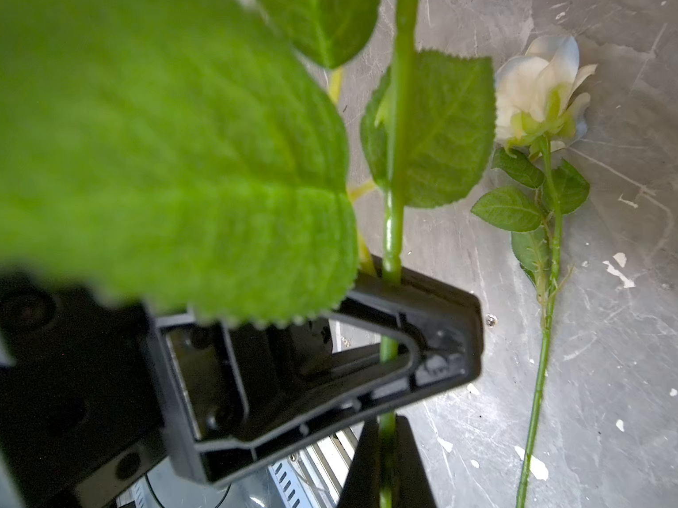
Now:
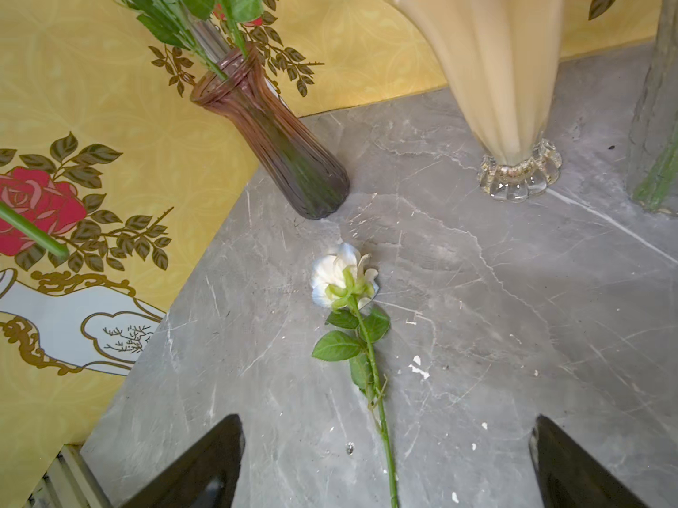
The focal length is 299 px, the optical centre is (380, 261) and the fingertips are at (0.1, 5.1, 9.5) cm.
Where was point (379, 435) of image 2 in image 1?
[539, 328]
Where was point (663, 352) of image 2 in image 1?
out of view
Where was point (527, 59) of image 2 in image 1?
out of view
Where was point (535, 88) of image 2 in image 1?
out of view
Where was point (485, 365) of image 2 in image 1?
out of view
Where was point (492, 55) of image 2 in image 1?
out of view
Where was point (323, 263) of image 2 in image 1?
[520, 71]
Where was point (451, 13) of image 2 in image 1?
out of view
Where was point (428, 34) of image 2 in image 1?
out of view
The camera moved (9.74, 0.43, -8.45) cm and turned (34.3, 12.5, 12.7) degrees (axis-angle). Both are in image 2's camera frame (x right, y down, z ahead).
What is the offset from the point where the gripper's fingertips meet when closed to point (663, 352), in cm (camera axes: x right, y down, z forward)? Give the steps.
In image 1: out of view, so can't triangulate
Depth by eye ≈ 22.4 cm
Right of the camera ≈ 21.2 cm
Down from the camera ≈ 6.4 cm
From the fingertips = (right, down, depth) − fingertips = (21.2, 6.4, 22.4) − (0.1, 5.1, 9.5) = (21.1, 1.3, 12.9) cm
Between the fingers? no
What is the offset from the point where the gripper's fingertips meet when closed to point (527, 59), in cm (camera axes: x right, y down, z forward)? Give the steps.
In image 1: out of view, so can't triangulate
Depth by eye ≈ 22.1 cm
Right of the camera ≈ 10.8 cm
Down from the camera ≈ -13.9 cm
From the fingertips = (right, down, depth) − fingertips = (10.8, -13.9, 22.1) − (0.1, 5.1, 9.5) = (10.7, -19.0, 12.6) cm
Between the fingers? no
